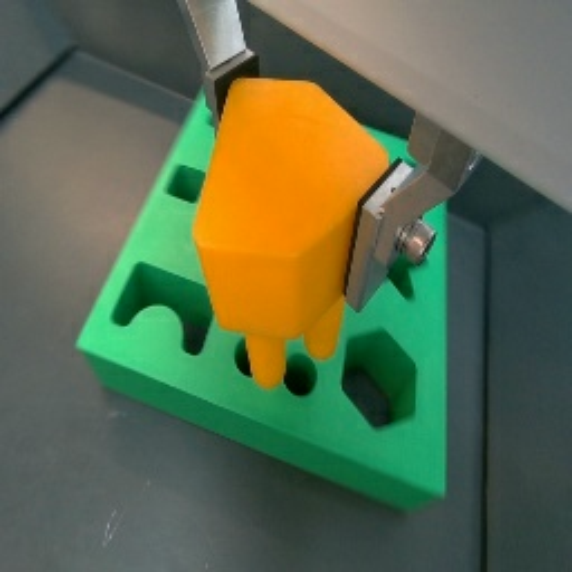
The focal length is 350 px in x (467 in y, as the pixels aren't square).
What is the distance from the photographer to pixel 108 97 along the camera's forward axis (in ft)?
1.25

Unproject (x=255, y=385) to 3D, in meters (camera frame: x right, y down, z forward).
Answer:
(-0.014, 0.046, 0.212)

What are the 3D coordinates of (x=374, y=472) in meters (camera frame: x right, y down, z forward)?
(0.056, 0.083, 0.205)

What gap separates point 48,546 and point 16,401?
0.259 ft

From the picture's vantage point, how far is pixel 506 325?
0.961 feet

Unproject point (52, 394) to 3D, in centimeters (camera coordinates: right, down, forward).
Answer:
(-16.1, 5.8, 24.5)

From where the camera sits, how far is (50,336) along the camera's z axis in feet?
0.86

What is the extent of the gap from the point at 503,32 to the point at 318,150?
7.0 cm

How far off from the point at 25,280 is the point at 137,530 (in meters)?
0.18

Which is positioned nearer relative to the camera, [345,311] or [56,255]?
[345,311]

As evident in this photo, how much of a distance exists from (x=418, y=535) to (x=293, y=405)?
11.4cm

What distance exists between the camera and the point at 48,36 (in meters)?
0.39

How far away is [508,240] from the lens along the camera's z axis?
13.03 inches

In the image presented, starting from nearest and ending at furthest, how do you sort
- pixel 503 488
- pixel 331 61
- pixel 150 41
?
pixel 503 488 → pixel 331 61 → pixel 150 41

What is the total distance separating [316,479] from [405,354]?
89 mm

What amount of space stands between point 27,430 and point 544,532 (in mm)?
337

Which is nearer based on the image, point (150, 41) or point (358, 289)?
point (358, 289)

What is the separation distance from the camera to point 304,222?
0.11m

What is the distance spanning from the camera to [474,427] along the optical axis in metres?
0.27

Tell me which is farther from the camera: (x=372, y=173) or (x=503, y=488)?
(x=503, y=488)

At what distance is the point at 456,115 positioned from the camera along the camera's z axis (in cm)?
6.7

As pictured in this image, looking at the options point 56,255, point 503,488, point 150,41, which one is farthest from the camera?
point 150,41

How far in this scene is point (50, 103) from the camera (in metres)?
0.37
